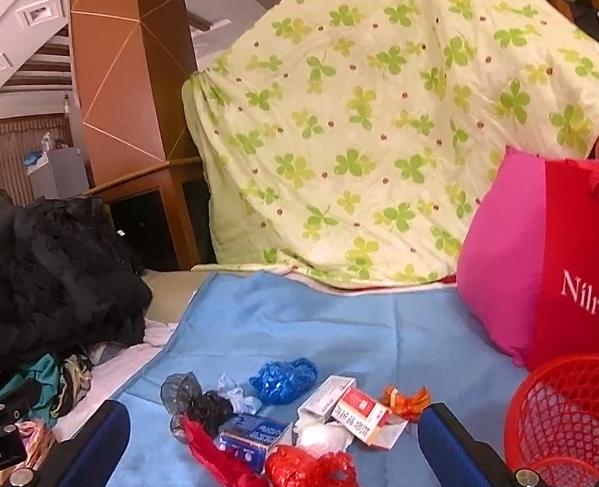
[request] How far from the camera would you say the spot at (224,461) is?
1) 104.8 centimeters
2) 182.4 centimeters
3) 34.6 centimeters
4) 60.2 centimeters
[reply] 3)
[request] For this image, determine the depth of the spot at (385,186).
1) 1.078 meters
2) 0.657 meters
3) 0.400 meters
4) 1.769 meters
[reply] 1)
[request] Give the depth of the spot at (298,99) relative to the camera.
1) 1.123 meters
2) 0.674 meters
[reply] 1)
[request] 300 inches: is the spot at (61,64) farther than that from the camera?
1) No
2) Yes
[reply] 1)
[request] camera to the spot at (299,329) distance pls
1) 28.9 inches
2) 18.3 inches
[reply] 1)
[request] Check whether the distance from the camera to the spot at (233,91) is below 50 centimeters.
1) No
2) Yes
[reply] 1)
